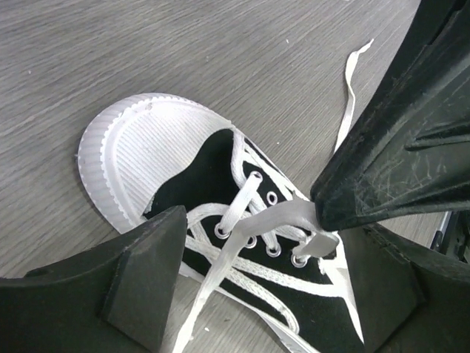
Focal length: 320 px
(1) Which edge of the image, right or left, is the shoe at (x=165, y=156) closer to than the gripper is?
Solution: Left.
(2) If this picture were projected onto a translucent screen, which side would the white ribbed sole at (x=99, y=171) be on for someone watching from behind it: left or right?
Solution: Right.
